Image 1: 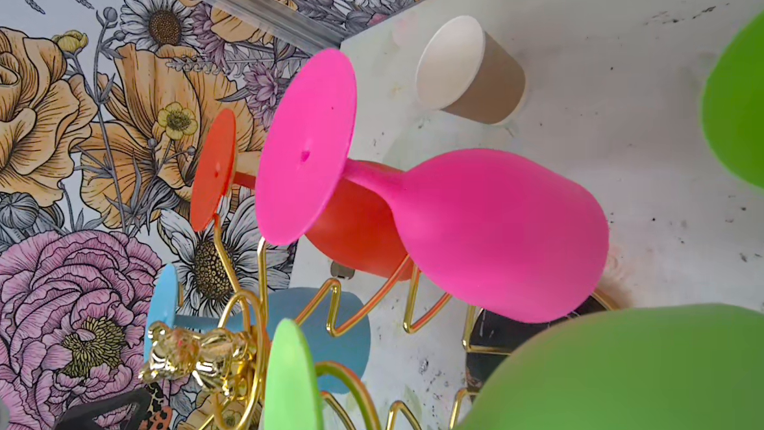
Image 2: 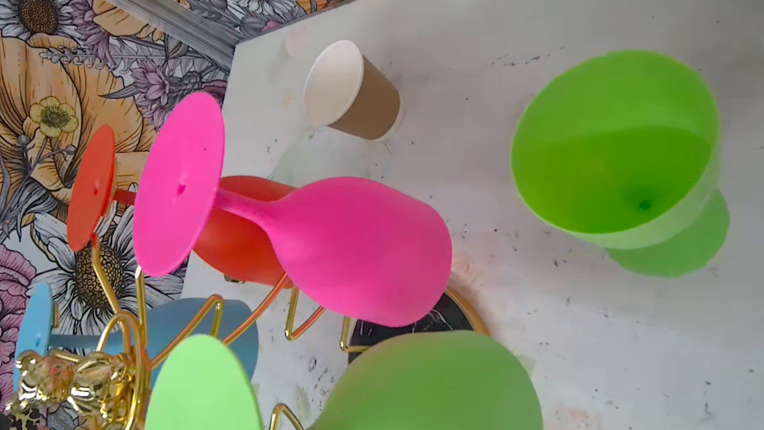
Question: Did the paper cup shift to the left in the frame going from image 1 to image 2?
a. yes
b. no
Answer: a.

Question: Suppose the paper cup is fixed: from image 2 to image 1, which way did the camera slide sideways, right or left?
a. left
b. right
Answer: a.

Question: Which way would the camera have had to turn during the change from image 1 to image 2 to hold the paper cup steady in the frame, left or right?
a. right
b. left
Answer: b.

